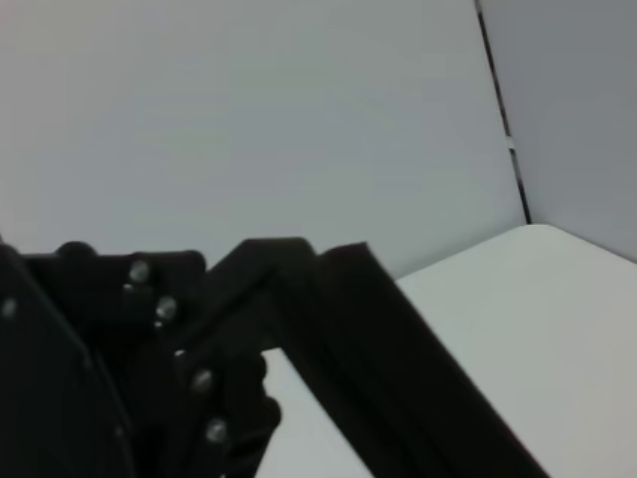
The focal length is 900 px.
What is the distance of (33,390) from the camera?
0.579 feet

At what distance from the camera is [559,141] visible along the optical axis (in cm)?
67.3

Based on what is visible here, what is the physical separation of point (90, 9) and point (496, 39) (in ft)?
0.98

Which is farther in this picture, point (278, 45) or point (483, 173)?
point (483, 173)

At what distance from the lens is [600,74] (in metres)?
0.59

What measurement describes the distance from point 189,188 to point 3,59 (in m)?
0.15

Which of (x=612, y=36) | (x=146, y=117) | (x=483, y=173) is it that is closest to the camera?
(x=612, y=36)

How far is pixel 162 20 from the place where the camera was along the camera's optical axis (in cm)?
62.2

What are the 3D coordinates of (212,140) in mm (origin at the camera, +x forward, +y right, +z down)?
(659, -77, -72)

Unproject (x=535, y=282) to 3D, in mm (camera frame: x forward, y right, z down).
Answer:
(664, 159, 32)

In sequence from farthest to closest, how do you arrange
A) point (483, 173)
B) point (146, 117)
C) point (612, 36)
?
point (483, 173) → point (146, 117) → point (612, 36)

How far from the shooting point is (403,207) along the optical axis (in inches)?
28.59

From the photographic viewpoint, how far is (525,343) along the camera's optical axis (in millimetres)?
593

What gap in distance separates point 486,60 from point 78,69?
1.014ft

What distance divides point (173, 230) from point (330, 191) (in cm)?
12.4

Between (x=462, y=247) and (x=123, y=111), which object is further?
(x=462, y=247)

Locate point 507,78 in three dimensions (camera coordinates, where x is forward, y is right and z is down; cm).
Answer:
(70.1, 14.7, -12.5)

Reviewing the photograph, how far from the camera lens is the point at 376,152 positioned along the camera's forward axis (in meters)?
0.70

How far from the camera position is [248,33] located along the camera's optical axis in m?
0.64

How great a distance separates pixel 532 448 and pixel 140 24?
0.37 metres

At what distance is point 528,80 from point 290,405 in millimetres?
297

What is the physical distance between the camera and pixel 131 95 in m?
0.63

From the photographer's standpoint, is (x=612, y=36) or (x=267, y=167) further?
(x=267, y=167)
